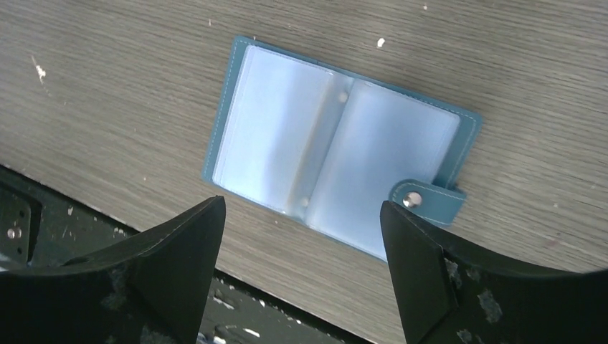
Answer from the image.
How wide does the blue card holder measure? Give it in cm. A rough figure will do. Best guess: 10 cm.
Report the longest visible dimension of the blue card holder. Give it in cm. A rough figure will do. Roughly 16 cm.
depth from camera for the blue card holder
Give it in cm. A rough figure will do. 19 cm or so.
